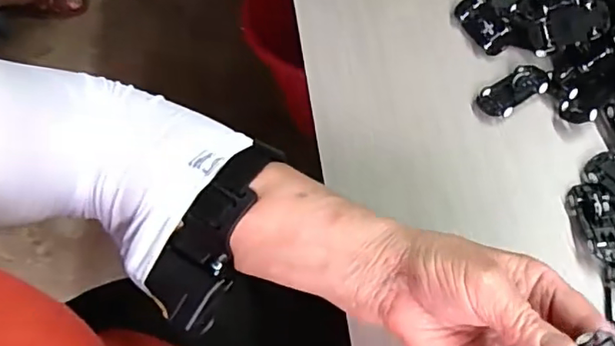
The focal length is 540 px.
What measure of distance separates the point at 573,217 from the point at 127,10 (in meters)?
1.462

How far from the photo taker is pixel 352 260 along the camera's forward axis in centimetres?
30.5

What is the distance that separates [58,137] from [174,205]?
0.069 meters

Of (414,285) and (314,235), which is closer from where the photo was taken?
(414,285)

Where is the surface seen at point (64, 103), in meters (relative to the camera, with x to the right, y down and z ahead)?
(-0.132, -0.040, 0.337)

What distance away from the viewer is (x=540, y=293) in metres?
0.271

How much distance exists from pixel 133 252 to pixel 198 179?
0.183 ft

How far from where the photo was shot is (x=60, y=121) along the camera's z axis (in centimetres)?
32.9

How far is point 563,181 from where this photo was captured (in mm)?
380

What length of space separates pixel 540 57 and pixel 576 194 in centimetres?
13.3

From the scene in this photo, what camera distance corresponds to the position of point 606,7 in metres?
0.386

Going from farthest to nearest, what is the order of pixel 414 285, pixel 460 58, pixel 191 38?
pixel 191 38
pixel 460 58
pixel 414 285

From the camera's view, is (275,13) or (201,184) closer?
(201,184)

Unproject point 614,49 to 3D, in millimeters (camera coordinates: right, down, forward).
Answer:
(241, -97, 382)

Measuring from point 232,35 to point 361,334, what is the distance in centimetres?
129.6

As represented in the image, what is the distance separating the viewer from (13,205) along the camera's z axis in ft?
1.090

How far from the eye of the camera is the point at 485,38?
43.9 cm

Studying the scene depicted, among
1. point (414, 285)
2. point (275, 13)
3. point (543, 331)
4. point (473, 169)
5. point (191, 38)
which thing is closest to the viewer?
point (543, 331)

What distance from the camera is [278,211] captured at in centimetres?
32.0

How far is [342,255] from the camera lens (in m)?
0.308

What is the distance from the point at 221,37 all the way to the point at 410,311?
4.455 feet

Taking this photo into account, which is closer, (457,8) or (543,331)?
(543,331)

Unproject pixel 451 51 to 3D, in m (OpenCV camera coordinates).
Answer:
(0.127, -0.106, 0.454)
